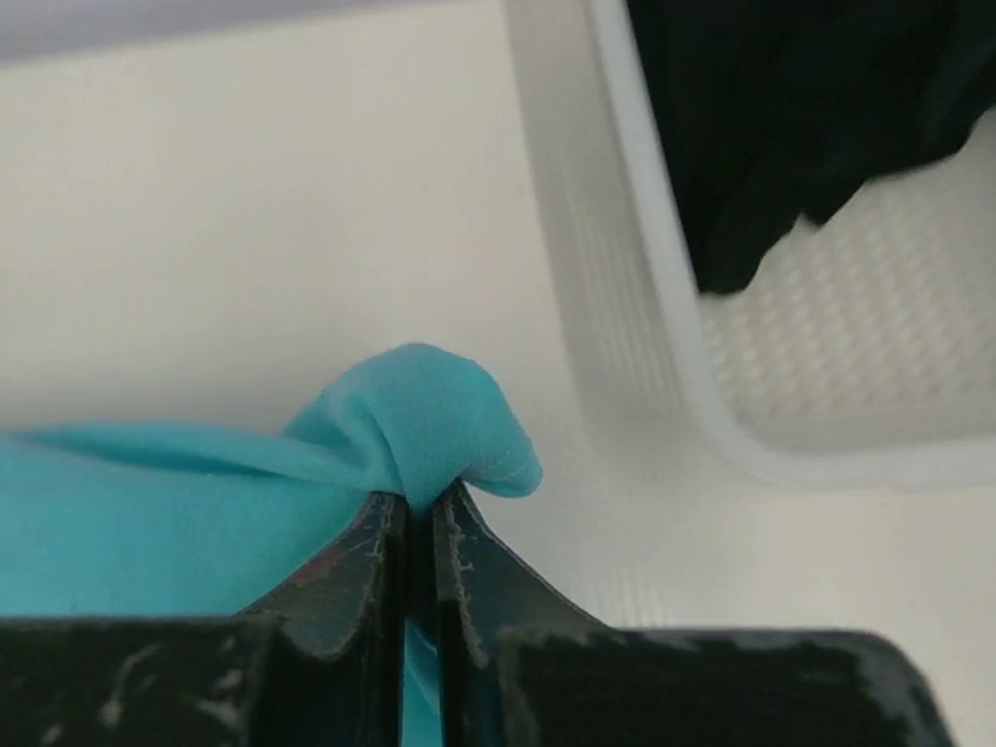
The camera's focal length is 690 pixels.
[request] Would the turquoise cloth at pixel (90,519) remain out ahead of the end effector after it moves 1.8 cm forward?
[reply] yes
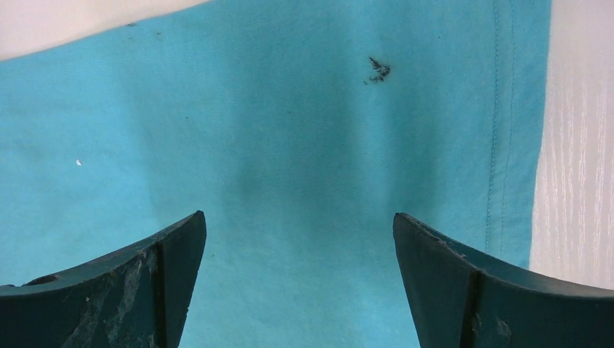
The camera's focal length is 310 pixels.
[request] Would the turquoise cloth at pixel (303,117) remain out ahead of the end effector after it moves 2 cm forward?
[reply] yes
